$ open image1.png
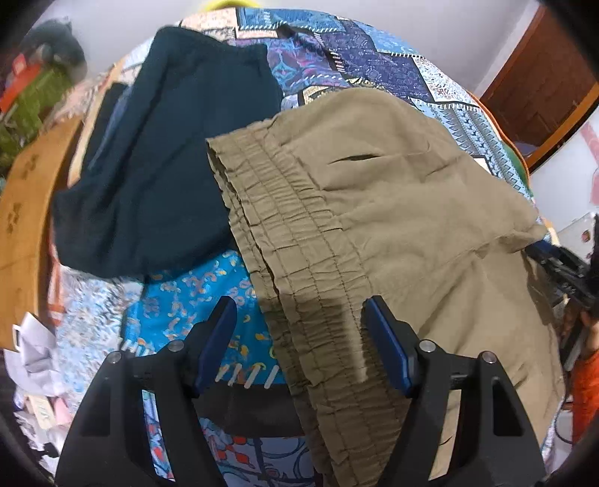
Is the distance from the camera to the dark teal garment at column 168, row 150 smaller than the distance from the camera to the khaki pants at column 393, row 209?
Nope
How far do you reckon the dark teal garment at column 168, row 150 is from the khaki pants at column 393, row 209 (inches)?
roughly 8.3 inches
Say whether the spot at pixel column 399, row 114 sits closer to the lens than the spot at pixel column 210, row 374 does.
Nope
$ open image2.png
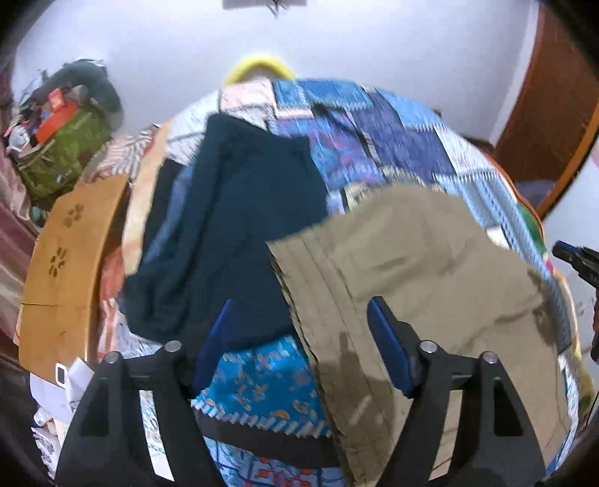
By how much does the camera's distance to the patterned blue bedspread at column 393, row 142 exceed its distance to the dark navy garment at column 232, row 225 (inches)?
About 6.8 inches further away.
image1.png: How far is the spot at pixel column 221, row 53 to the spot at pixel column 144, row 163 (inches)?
Close to 7.3 inches.
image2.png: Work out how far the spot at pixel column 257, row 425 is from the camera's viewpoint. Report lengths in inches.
The spot at pixel column 257, row 425 sits about 6.1 inches away.
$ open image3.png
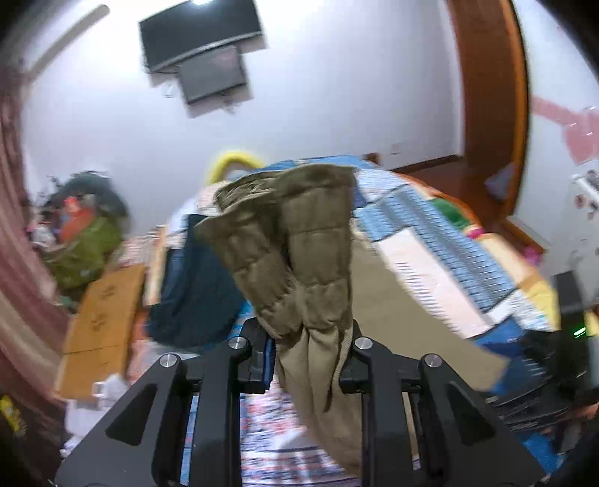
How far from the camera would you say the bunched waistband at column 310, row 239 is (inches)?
The depth is 2.8 inches.
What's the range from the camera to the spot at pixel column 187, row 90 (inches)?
Roughly 39.6 inches from the viewpoint.
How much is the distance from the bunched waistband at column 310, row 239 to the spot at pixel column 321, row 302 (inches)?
It's about 0.9 inches.
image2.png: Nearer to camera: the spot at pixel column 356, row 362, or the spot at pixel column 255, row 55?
The spot at pixel column 356, row 362, it seems.
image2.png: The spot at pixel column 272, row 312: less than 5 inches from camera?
Nope
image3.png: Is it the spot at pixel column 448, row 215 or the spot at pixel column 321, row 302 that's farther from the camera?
The spot at pixel column 448, row 215 is farther.
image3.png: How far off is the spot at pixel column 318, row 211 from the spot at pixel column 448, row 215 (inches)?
It comes to 20.1 inches.
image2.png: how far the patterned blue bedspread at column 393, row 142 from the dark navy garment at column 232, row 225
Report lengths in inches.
Best guess: 15.3 inches.
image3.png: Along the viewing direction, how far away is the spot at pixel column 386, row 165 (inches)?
The camera is 69.6 inches from the spot at pixel column 386, row 165.
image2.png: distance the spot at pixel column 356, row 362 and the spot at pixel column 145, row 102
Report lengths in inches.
It comes to 59.9 inches.
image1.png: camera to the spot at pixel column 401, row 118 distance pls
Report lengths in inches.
Around 7.8 inches.
